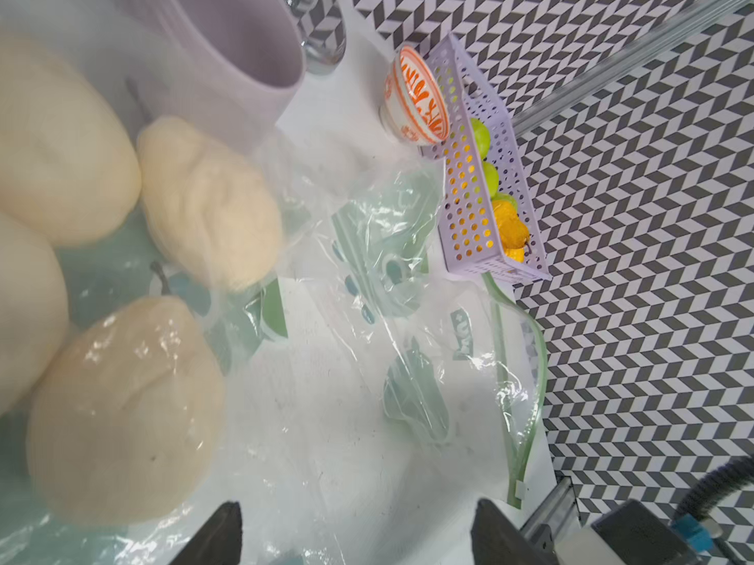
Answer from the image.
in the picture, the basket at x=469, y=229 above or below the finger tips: above
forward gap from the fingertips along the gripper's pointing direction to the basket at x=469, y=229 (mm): 400
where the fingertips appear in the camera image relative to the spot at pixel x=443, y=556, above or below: above
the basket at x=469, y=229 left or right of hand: right
